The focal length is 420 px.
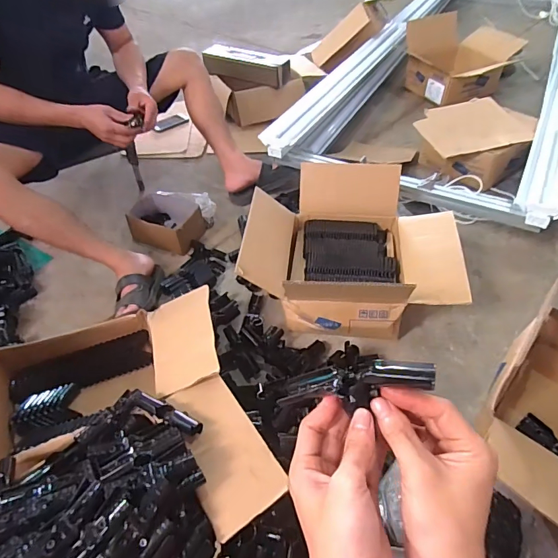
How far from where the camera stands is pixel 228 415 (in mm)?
744

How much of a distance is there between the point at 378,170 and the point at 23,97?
0.94 meters

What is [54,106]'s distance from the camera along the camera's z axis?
1098mm

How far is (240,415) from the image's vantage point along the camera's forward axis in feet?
2.44

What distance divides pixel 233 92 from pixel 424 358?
1247 millimetres

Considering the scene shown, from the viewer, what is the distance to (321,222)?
1160 mm

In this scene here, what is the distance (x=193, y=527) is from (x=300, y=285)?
45.3 cm

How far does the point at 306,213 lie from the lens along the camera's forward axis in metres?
1.15

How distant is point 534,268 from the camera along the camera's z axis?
1.17 meters

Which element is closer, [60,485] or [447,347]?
[60,485]

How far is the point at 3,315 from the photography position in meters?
1.06

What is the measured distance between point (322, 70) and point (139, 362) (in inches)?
58.55

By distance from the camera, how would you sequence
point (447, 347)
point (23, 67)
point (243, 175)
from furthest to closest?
point (243, 175), point (23, 67), point (447, 347)

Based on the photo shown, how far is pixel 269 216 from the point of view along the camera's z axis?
1.05m

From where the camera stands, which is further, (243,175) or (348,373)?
(243,175)

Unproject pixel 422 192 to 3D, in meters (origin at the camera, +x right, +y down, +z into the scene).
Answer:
(0.416, -0.251, 1.218)

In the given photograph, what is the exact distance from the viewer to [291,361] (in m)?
0.95

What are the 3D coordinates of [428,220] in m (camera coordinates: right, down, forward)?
(0.386, -0.152, 1.086)

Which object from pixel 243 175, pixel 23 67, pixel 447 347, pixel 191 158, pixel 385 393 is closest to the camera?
pixel 385 393

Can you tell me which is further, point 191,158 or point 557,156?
point 191,158

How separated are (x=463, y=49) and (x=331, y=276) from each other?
1.56 m

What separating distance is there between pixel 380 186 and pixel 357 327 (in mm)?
389

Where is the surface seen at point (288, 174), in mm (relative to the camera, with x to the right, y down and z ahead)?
(33, -348, 1388)
